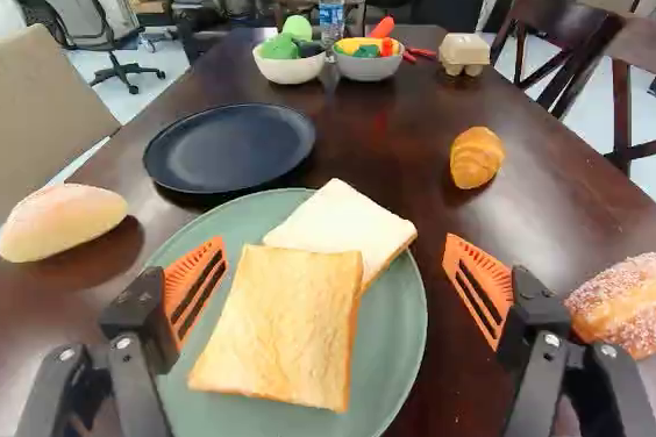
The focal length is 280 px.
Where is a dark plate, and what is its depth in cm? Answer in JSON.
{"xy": [232, 148], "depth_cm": 43.7}
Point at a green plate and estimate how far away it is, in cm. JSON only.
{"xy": [391, 363], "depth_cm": 20.1}
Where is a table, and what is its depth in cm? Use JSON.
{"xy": [558, 202], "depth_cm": 34.3}
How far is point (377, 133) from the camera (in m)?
0.476
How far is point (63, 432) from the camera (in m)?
0.079
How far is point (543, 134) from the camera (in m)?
0.465
